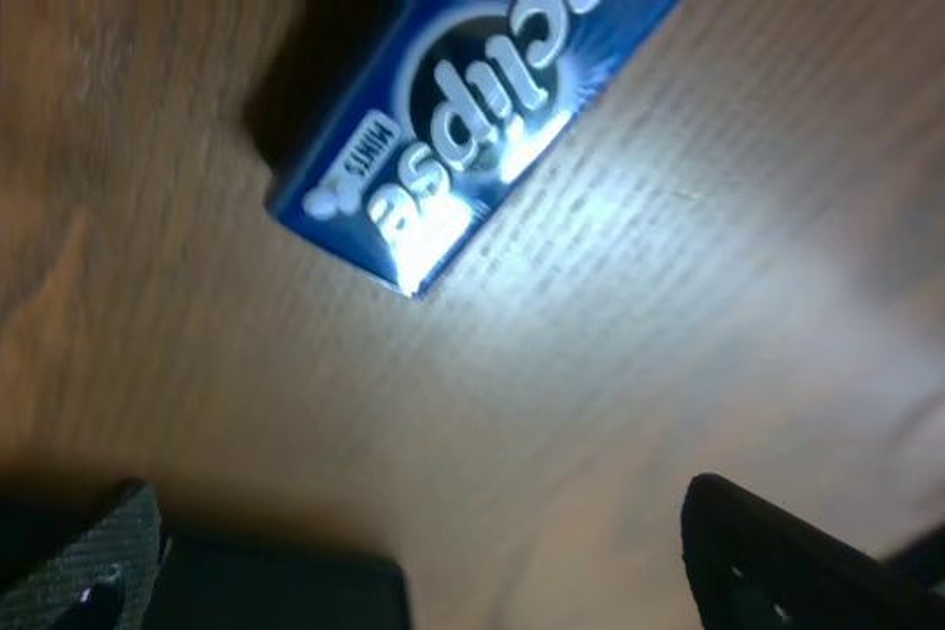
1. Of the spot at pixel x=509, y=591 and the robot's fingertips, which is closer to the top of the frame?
the robot's fingertips
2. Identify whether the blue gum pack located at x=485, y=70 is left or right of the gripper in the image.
right
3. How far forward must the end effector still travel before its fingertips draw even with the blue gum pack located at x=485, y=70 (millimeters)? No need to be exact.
30
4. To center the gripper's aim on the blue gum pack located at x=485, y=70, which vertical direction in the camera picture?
up
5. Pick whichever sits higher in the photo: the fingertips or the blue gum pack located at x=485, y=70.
the blue gum pack located at x=485, y=70
